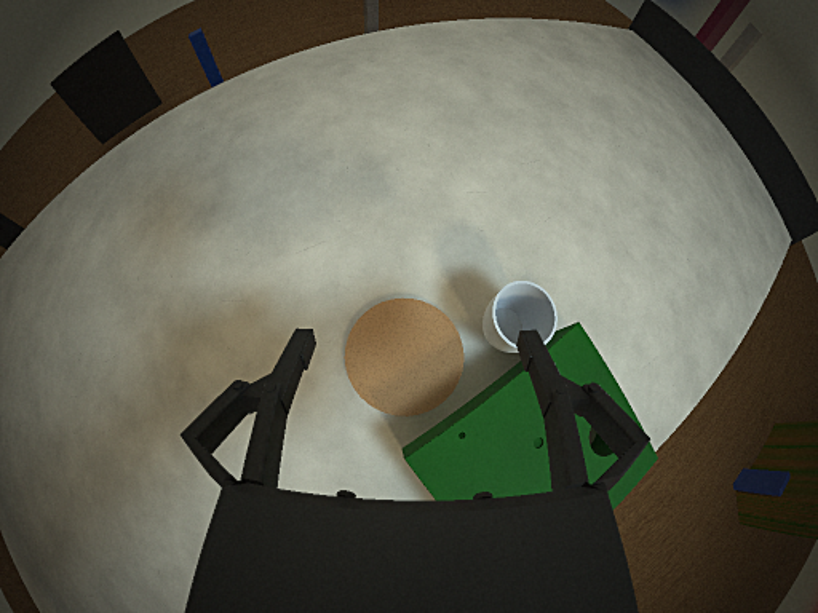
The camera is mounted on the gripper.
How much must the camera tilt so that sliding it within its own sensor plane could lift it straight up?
about 75 deg
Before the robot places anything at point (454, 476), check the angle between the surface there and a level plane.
about 0 deg
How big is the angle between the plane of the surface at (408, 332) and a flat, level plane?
about 0 deg
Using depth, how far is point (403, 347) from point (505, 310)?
about 3in
